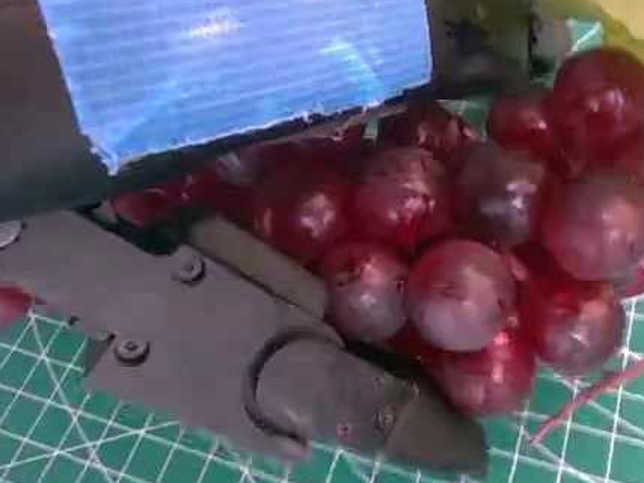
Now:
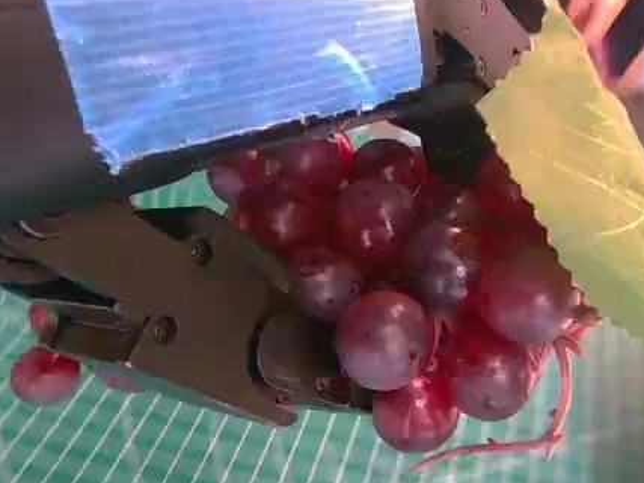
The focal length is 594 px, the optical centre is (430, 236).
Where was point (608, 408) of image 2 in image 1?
out of view
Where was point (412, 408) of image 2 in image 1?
moved
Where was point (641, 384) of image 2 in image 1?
out of view
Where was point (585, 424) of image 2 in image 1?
out of view
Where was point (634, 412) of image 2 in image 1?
out of view
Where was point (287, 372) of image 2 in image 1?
on the gripper
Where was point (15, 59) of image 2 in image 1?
on the gripper
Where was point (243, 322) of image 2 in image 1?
on the gripper
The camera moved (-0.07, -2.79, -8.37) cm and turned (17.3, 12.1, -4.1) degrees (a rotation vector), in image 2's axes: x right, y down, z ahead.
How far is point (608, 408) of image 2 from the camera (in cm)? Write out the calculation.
Same point in image 1: out of view, so can't triangulate
Depth ≈ 26.7 cm
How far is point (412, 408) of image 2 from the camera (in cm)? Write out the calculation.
Same point in image 1: it moved, so can't triangulate
Depth ≈ 9.8 cm
